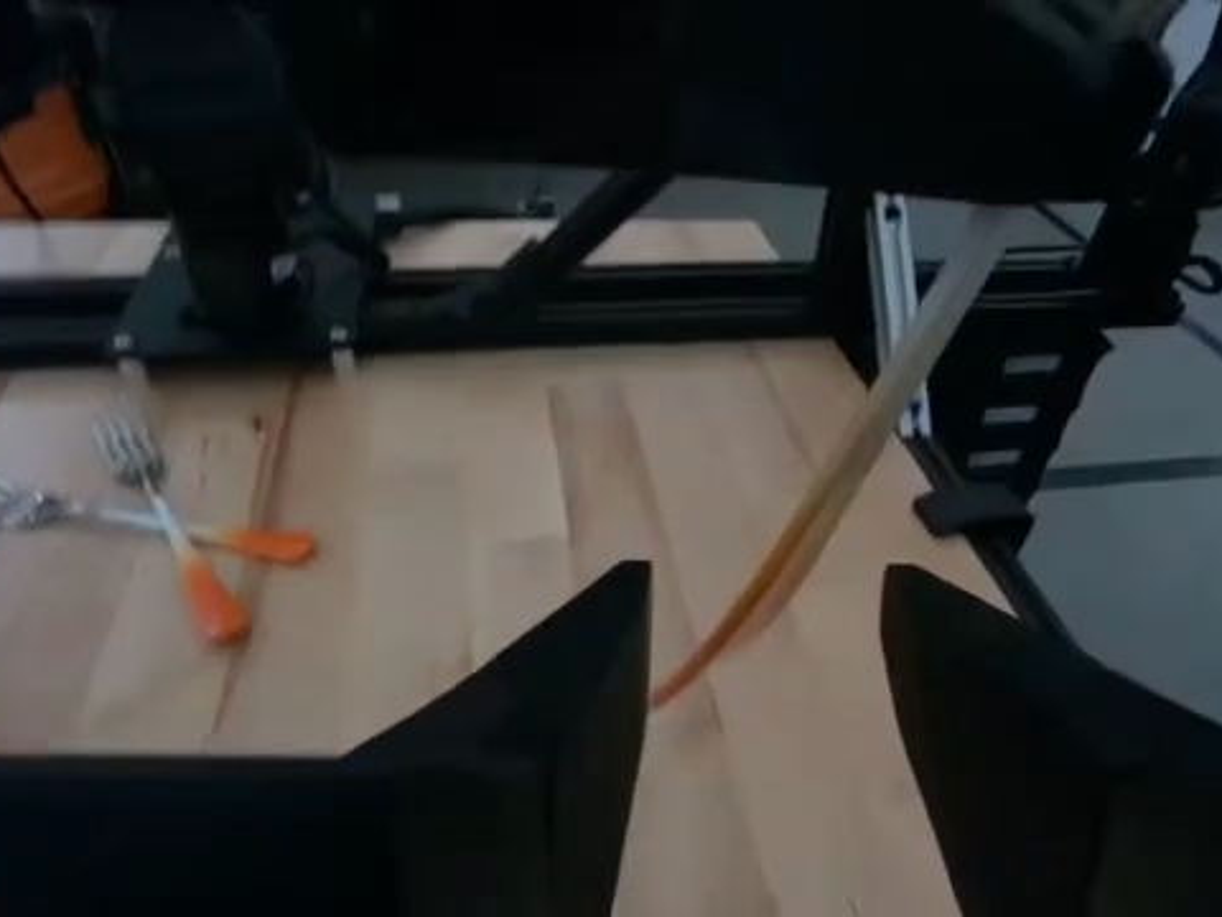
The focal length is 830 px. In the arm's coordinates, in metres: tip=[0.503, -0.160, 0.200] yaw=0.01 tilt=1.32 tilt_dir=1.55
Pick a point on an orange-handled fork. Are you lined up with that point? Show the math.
Orange-handled fork: pixel (126, 441)
Where the gripper would land if lowered straight down: below the picture
Offset right in the picture ≈ -0.282 m
Offset up in the picture ≈ 0.261 m
Picture right, in the arm's axes = (cos(yaw), sin(yaw)) = (cos(0.01), sin(0.01)) = (1.000, 0.010)
Picture up, in the arm's axes = (-sin(yaw), cos(yaw)) = (-0.010, 1.000)
Move = offset right * picture right + offset up * picture up = -0.282 * (1.000, 0.010) + 0.261 * (-0.010, 1.000) = (-0.285, 0.258) m
Goal = tip + move = (0.503, -0.160) + (-0.285, 0.258) = (0.218, 0.098) m
Distance to move = sqrt((-0.285)^2 + 0.258^2) = 0.384 m
Lined up (within 0.02 m)? 0.384 >= 0.02, so no
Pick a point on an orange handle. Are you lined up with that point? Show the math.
Orange handle: pixel (217, 607)
Where the gripper would land if lowered straight down: below the picture
Offset right in the picture ≈ -0.191 m
Offset up in the picture ≈ 0.162 m
Picture right, in the arm's axes = (cos(yaw), sin(yaw)) = (cos(0.01), sin(0.01)) = (1.000, 0.010)
Picture up, in the arm's axes = (-sin(yaw), cos(yaw)) = (-0.010, 1.000)
Move = offset right * picture right + offset up * picture up = -0.191 * (1.000, 0.010) + 0.162 * (-0.010, 1.000) = (-0.193, 0.160) m
Goal = tip + move = (0.503, -0.160) + (-0.193, 0.160) = (0.310, 0.000) m
Distance to move = sqrt((-0.193)^2 + 0.160^2) = 0.251 m
Lined up (within 0.02 m)? 0.251 >= 0.02, so no
